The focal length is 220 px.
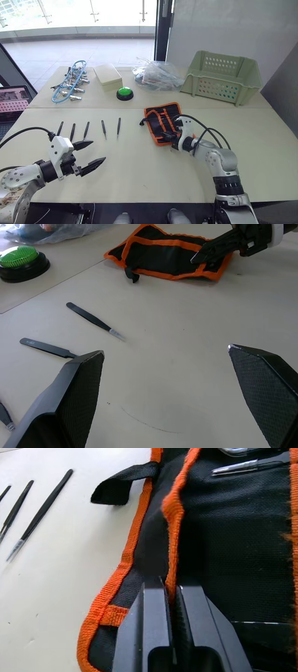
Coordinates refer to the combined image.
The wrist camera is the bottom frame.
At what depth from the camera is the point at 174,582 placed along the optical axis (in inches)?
3.59

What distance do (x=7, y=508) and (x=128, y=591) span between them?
10.27 inches

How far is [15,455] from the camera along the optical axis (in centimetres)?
40.5

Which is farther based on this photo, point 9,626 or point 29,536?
point 29,536

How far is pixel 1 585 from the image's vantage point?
0.642 ft

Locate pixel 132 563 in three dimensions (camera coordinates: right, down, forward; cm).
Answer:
(-1.0, 0.2, 13.2)

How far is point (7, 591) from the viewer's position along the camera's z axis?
18.6cm

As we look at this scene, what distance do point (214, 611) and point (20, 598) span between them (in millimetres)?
158

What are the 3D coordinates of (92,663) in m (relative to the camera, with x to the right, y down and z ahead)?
(-0.027, 0.049, 0.102)

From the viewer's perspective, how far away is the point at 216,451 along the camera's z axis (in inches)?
5.53

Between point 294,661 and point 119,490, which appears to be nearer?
point 294,661

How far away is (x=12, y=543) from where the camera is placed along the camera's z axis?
229 mm

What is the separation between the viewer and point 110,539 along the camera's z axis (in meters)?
0.161

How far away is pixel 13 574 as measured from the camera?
0.641 ft

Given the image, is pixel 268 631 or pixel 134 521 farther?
pixel 134 521

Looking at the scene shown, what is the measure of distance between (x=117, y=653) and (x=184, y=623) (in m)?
0.022

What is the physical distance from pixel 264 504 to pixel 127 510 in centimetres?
9.8
